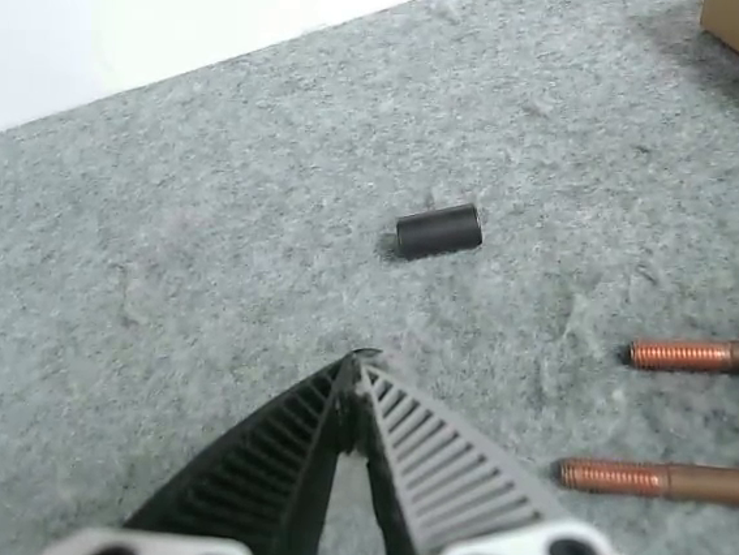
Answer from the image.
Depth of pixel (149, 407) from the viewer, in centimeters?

23.6 cm.

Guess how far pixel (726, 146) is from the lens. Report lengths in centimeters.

25.1 cm.

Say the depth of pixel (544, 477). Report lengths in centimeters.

18.1 cm.

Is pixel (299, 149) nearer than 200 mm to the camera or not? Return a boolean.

False

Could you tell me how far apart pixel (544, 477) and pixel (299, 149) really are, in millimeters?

220 mm.

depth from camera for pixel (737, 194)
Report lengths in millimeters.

232 mm.

